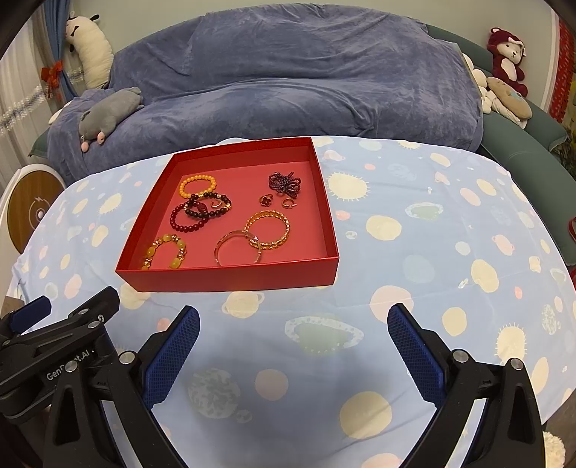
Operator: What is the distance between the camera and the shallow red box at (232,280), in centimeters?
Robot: 21.9
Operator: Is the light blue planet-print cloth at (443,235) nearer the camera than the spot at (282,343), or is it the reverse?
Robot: spot at (282,343)
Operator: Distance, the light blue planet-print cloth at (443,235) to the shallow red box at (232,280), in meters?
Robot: 0.275
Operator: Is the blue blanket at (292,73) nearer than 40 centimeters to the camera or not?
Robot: no
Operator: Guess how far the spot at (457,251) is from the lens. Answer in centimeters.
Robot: 24.9
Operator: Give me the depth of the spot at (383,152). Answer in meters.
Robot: 0.407
